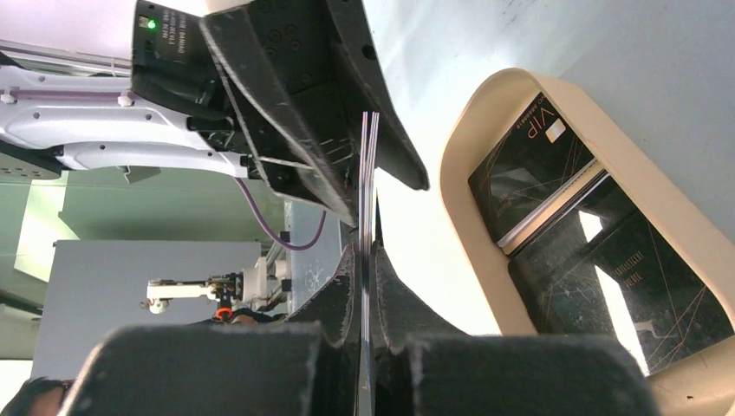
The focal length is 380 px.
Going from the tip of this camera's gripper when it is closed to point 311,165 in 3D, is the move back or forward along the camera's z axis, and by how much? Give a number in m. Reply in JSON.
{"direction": "forward", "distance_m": 0.033}

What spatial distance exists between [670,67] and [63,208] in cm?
233.1

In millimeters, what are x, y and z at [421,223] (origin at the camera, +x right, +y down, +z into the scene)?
(50, 15, 367)

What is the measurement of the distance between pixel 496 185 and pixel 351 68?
11.7 centimetres

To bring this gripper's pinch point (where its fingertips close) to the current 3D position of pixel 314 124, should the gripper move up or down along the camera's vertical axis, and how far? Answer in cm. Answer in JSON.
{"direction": "up", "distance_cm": 6.6}

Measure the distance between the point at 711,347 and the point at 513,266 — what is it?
0.098 m

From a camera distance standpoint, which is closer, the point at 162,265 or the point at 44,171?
the point at 44,171

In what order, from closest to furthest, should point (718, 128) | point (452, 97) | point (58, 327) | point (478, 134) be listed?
point (718, 128), point (478, 134), point (452, 97), point (58, 327)

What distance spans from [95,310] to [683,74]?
228.0 cm

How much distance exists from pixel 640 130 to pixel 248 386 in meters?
0.212

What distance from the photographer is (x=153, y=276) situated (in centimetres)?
195.6

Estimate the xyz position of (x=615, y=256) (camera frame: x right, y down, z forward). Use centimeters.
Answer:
(11.0, 2.2, 16.7)

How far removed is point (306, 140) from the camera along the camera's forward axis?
179 millimetres

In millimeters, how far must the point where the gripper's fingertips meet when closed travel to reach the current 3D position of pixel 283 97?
89

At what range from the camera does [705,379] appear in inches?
5.90

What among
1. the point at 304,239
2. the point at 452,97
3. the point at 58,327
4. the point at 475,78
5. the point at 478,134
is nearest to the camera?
the point at 478,134

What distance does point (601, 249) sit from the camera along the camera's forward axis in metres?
0.173

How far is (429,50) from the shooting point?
0.361m

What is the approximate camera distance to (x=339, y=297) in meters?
0.089

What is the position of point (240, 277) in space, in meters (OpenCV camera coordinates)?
(-0.402, 0.215, 1.151)

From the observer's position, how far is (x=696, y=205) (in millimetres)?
156

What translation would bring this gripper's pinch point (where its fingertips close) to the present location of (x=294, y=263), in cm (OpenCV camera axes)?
(-18.0, 11.6, 74.0)

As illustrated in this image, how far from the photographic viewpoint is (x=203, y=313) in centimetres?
185.6

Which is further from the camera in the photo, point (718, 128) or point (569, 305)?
point (569, 305)

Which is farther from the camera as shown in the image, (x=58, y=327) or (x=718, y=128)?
(x=58, y=327)

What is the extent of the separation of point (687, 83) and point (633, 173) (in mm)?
52

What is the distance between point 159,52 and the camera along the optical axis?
0.789ft
